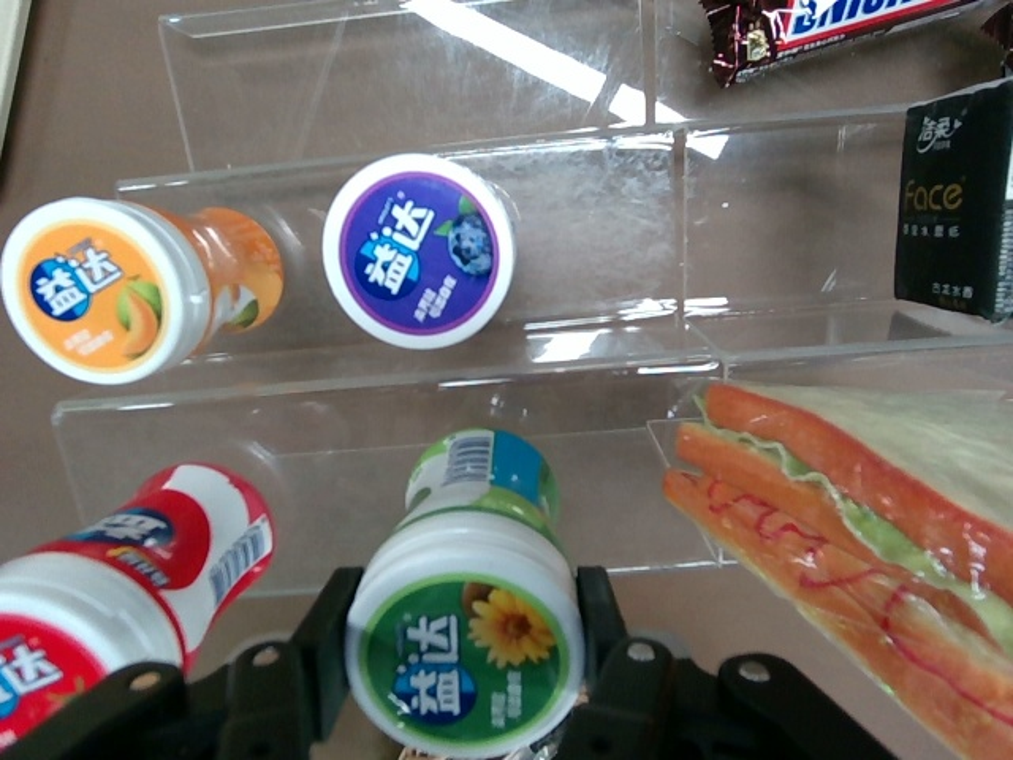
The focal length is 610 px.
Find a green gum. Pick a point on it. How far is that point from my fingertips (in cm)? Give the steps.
Where the fingertips would meet: pixel (475, 590), depth ≈ 15.5 cm
Green gum: pixel (466, 640), depth ≈ 13.2 cm
Ahead = object depth - fingertip depth = 13.2 - 15.5 = -2.3 cm
Right of the fingertips ≈ -0.1 cm
Down from the fingertips ≈ 0.3 cm
Straight-line distance = √(ahead² + right² + down²) = √((-2.3)² + (-0.1)² + 0.3²) = 2.3 cm
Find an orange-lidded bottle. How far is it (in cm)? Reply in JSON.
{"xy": [119, 285], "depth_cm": 17.6}
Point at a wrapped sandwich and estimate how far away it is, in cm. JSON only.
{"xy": [855, 507], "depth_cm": 14.3}
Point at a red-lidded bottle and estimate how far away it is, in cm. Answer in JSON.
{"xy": [113, 626], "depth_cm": 14.0}
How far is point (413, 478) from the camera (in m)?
0.187
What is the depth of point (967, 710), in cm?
12.1
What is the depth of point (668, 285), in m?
0.337
